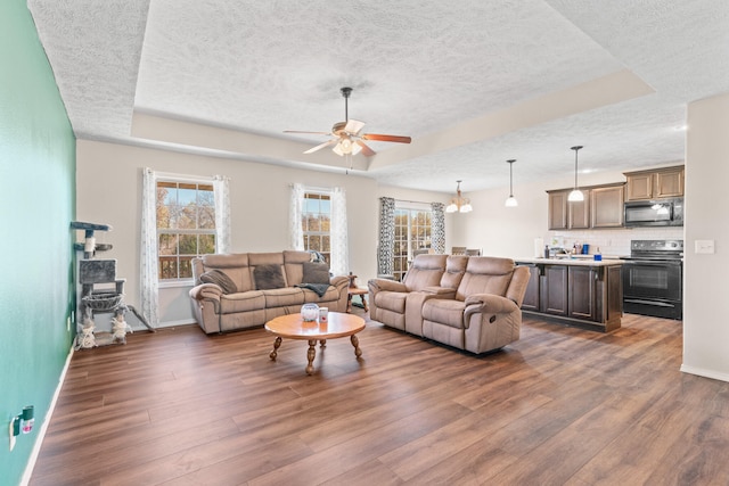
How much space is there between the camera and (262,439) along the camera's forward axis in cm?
226

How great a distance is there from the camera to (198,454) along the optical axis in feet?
6.90

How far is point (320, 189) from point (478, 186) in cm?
394

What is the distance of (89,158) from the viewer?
187 inches

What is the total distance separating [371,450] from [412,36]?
2.98 m

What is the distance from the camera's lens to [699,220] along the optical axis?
334 cm

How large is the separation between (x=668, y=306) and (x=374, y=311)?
15.1 ft

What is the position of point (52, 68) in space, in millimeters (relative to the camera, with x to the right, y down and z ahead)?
(-2350, -1315, 2736)

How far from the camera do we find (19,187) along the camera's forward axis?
1779mm

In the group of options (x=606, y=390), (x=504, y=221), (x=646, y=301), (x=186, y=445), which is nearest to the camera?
(x=186, y=445)

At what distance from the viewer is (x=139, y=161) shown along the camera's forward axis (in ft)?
16.7

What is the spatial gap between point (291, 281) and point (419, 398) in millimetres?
3528

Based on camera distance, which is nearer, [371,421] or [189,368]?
[371,421]

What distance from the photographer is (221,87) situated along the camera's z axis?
3799mm

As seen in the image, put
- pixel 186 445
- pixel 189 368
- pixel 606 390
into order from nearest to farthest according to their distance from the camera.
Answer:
pixel 186 445
pixel 606 390
pixel 189 368

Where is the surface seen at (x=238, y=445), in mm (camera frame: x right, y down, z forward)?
(-762, 1227, 2195)

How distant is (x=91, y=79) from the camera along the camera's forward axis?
9.76ft

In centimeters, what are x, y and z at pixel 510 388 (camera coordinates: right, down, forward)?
(122, 122, 303)

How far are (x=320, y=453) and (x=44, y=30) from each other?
10.1 feet

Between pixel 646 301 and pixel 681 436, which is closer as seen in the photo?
pixel 681 436

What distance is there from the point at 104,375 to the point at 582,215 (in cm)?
774

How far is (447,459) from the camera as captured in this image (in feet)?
6.76

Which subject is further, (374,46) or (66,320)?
(66,320)
